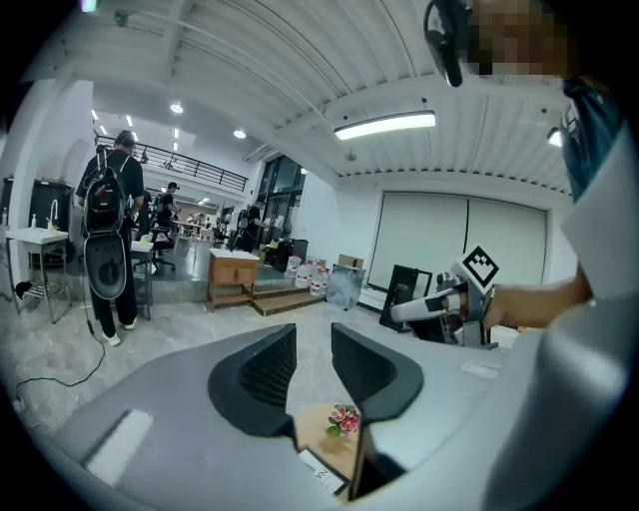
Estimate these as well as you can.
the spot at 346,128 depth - 1.41 m
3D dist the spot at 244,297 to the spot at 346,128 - 2.60 m
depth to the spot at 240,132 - 4.39 m
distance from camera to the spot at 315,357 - 1.34 m
